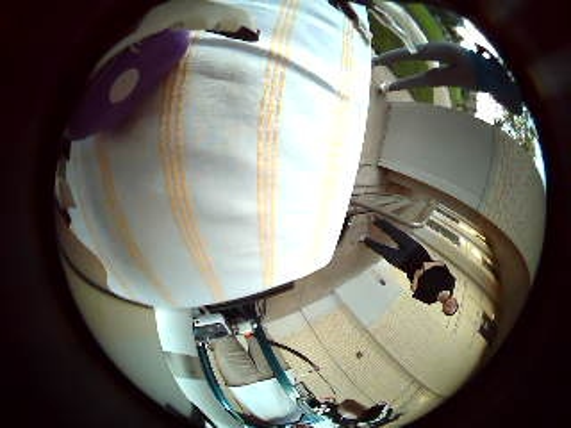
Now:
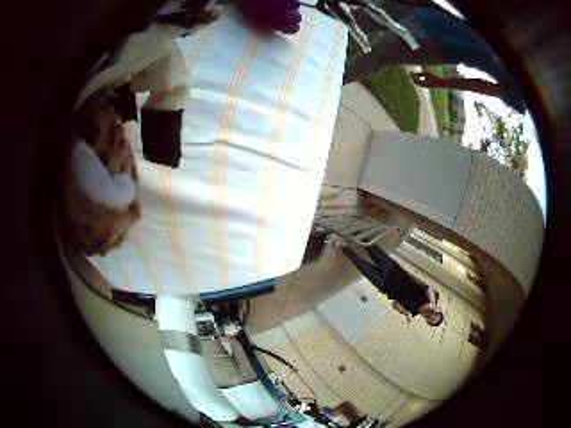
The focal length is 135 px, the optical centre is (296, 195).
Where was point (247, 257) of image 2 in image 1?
[246, 258]
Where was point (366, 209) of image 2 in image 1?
[387, 188]
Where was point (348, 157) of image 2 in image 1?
[367, 131]
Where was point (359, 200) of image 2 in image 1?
[379, 178]
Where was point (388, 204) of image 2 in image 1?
[411, 182]
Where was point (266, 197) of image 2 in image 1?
[272, 134]
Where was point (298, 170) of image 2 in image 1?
[331, 90]
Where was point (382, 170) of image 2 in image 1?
[404, 144]
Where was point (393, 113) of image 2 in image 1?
[409, 83]
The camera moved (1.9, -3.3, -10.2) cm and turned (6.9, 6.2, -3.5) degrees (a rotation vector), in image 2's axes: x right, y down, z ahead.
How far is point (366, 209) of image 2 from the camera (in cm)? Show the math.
Same point in image 1: (387, 188)
Lens distortion: too large to triangulate
Depth ≈ 192.5 cm
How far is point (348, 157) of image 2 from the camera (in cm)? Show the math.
Same point in image 1: (367, 131)
Lens distortion: too large to triangulate
Depth ≈ 133.7 cm
